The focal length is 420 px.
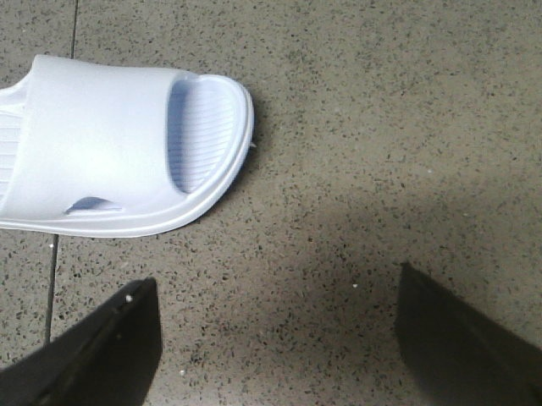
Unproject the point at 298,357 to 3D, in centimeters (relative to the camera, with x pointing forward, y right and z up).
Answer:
(22.9, 1.6, -9.0)

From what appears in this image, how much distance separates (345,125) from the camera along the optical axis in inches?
10.86

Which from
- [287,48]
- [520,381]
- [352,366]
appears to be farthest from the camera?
[287,48]

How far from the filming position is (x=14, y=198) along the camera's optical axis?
0.729ft

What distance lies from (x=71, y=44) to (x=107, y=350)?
289 mm

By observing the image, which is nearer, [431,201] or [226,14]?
[431,201]

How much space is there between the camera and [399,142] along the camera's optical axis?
0.885 ft

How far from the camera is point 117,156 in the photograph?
0.744 ft

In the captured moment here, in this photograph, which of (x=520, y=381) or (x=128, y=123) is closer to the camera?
(x=520, y=381)

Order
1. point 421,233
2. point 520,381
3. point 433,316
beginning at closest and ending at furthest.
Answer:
1. point 520,381
2. point 433,316
3. point 421,233

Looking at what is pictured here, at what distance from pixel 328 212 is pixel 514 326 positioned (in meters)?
0.118

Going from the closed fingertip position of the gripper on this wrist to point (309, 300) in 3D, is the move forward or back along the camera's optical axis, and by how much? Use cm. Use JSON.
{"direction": "forward", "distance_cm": 12.3}

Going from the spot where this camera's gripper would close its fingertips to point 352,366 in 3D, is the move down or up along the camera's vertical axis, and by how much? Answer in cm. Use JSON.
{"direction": "down", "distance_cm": 6.1}

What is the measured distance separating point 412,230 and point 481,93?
0.354ft

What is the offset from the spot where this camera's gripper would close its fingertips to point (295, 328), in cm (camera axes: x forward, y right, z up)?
(11.8, 1.2, -4.4)

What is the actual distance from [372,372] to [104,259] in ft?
0.549

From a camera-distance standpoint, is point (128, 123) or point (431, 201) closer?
point (128, 123)

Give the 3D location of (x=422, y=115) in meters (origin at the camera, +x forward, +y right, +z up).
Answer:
(0.275, 0.101, 0.051)

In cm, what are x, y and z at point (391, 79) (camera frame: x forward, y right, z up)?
(28.6, 8.4, 7.7)

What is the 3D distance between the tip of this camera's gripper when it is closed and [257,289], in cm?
12.9

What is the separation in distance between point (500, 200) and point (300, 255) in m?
0.125

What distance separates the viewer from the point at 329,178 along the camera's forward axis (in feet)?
0.865

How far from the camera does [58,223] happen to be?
243 mm

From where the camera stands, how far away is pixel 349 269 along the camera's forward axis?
0.244 meters

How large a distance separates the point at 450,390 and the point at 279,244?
0.168m

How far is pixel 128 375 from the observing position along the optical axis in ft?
0.312

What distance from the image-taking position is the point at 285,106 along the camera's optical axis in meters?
0.284
